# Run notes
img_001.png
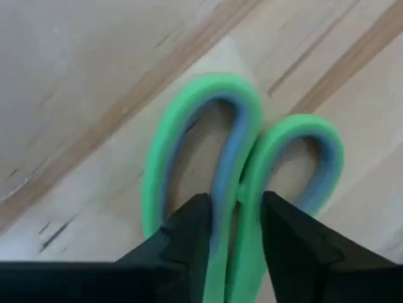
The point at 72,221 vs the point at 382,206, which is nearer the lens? The nearer one is the point at 72,221.
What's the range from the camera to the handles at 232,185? Maybe 9.2 cm.
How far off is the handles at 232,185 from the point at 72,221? About 4.8 cm apart.
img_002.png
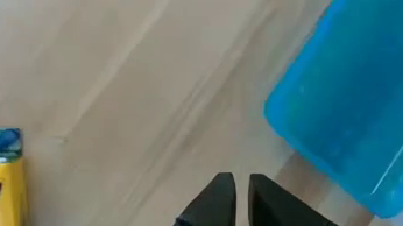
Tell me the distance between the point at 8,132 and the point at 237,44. 15.8 cm or so.
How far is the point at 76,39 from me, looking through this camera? About 24.3 cm.
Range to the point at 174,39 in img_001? Close to 7.8 cm.
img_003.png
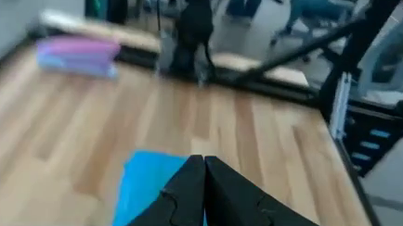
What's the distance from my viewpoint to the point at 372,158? Somewhere near 89.2 cm.
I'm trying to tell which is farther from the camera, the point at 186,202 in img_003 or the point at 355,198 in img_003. I think the point at 355,198 in img_003.
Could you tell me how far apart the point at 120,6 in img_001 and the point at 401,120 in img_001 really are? Around 10.6 cm, point to point.
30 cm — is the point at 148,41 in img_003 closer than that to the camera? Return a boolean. False
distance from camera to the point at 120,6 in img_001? About 7.2 cm.
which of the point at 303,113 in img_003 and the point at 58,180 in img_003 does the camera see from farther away The point at 303,113 in img_003 is the more distant one.
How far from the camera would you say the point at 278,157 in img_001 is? I'd say 9.7 cm.
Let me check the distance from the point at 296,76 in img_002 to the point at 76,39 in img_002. roughly 15.2 cm
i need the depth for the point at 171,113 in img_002 That's 25.5 cm.
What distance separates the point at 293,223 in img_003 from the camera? I'd say 6.2 cm.
